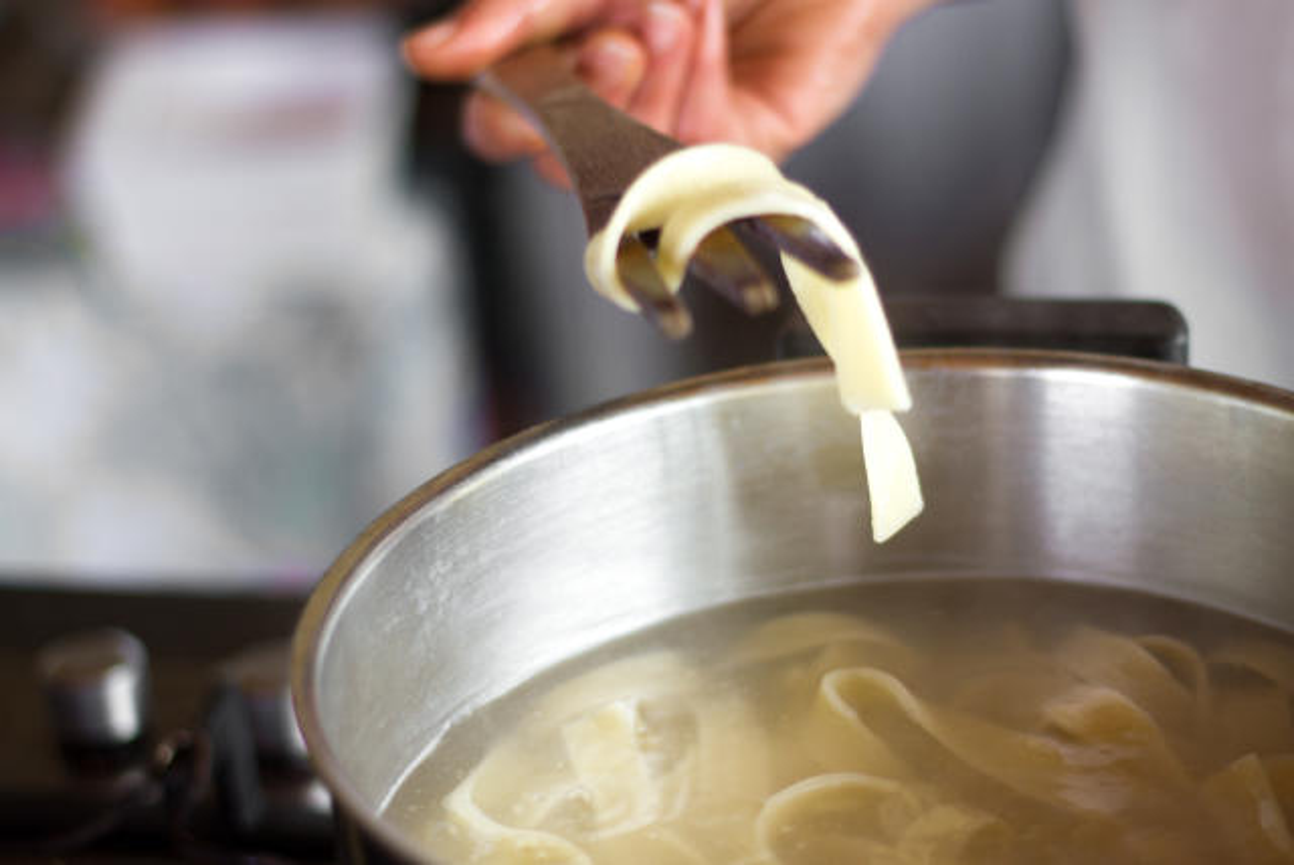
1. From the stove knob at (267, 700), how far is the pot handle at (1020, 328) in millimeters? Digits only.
256
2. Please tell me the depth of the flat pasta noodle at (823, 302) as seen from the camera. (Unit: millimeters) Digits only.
553
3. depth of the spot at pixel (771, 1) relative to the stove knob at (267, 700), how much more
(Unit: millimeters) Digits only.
177
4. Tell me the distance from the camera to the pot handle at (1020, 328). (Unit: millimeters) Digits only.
599
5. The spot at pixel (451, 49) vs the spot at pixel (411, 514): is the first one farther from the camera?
yes
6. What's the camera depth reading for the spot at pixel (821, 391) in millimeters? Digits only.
602
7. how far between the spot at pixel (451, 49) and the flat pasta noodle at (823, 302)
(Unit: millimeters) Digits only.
228
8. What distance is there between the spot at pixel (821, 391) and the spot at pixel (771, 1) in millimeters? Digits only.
310
